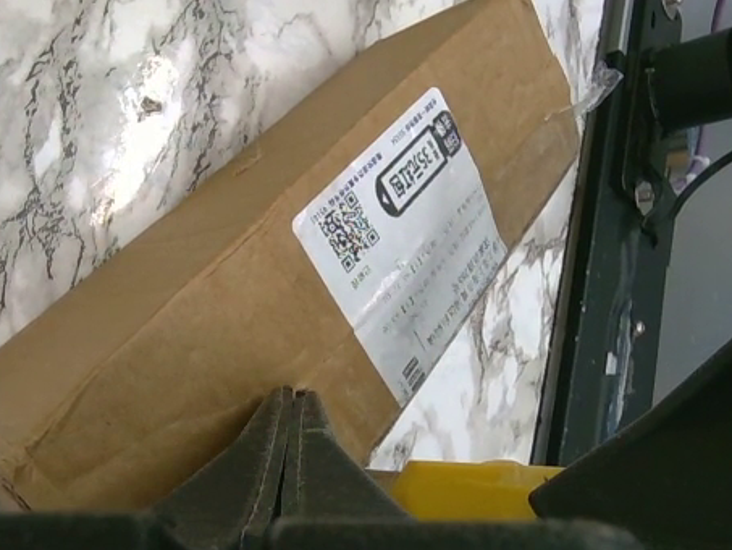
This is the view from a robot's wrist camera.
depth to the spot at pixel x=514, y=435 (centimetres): 35.6
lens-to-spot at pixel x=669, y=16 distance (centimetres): 54.8
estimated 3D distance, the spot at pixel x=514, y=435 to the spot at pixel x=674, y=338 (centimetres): 25.6
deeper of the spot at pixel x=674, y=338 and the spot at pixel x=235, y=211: spot at pixel x=674, y=338
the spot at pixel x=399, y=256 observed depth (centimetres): 17.8
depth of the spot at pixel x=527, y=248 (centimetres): 37.9
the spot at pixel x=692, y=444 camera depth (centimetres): 11.6
